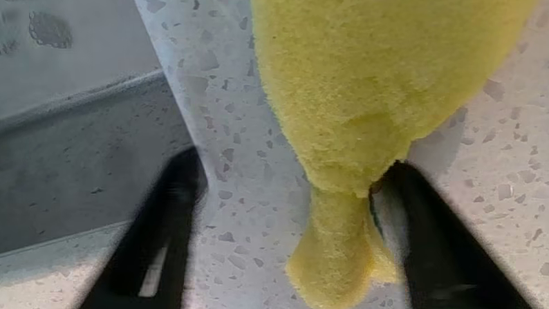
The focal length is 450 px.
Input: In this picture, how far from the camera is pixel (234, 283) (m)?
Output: Its depth is about 0.151m.
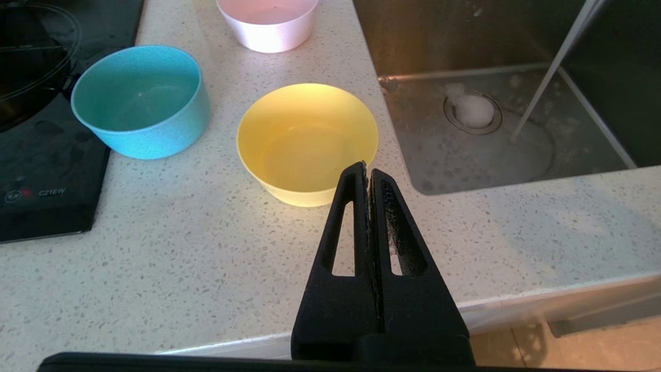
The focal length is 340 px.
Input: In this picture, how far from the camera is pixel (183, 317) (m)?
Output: Its depth is about 0.254m.
